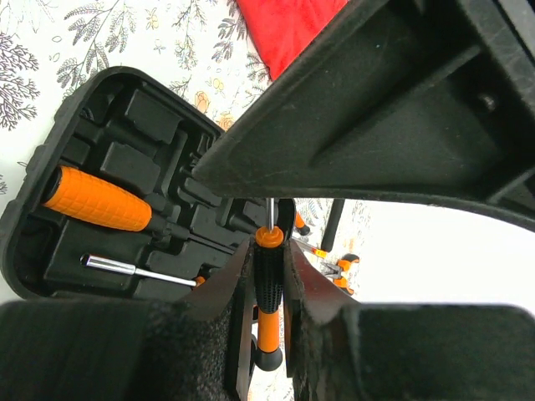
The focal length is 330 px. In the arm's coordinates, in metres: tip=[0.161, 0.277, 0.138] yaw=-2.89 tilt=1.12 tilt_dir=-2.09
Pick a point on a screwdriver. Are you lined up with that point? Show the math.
Screwdriver: at (75, 194)
Going straight down, the gripper lands at: (137, 218)
Offset right in the image ≈ -0.037 m
Offset up in the image ≈ 0.020 m
Image right, in the arm's axes = (cos(yaw), sin(yaw)) = (cos(-2.89), sin(-2.89)) = (-0.969, -0.249)
Image up, in the arm's axes = (-sin(yaw), cos(yaw)) = (0.249, -0.969)
Move = offset right × image right + offset up × image up = -0.037 × (-0.969, -0.249) + 0.020 × (0.249, -0.969) = (0.041, -0.010) m
Goal = tip + move = (0.161, 0.277) + (0.041, -0.010) = (0.202, 0.267) m
Length of the move = √(0.041² + (-0.010)²) = 0.042 m
Lined up (within 0.02 m)? 0.042 ≥ 0.02, so no
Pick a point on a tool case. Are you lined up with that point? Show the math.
Tool case: at (123, 129)
Going straight down, the gripper lands at: (137, 218)
Offset right in the image ≈ 0.003 m
Offset up in the image ≈ 0.056 m
Image right, in the arm's axes = (cos(yaw), sin(yaw)) = (cos(-2.89), sin(-2.89)) = (-0.969, -0.249)
Image up, in the arm's axes = (-sin(yaw), cos(yaw)) = (0.249, -0.969)
Move = offset right × image right + offset up × image up = 0.003 × (-0.969, -0.249) + 0.056 × (0.249, -0.969) = (0.011, -0.055) m
Goal = tip + move = (0.161, 0.277) + (0.011, -0.055) = (0.172, 0.222) m
Length of the move = √(0.011² + (-0.055)²) = 0.056 m
Lined up (within 0.02 m)? 0.056 ≥ 0.02, so no
